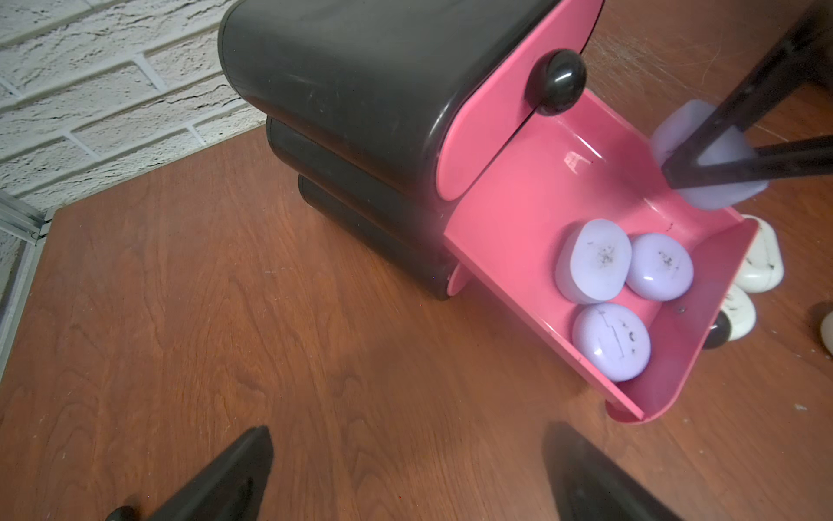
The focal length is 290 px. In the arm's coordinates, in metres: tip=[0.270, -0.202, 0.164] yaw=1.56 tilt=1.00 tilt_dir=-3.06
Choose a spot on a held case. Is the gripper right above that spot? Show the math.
Held case: pixel (679, 128)
Where the gripper would land: (438, 441)
Error right in the picture ≈ 0.168 m
Error up in the picture ≈ 0.158 m
Picture right, in the arm's axes = (cos(yaw), sin(yaw)) = (cos(1.56), sin(1.56)) = (0.011, 1.000)
Picture up, in the arm's axes = (-sin(yaw), cos(yaw)) = (-1.000, 0.011)
Move = error right * picture right + error up * picture up = 0.168 * (0.011, 1.000) + 0.158 * (-1.000, 0.011) = (-0.156, 0.170) m
Target = tip + move = (0.270, -0.202) + (-0.156, 0.170) = (0.114, -0.032) m
Length of the move = sqrt((-0.156)^2 + 0.170^2) = 0.231 m
Lined up (within 0.02 m)? 0.231 >= 0.02, so no
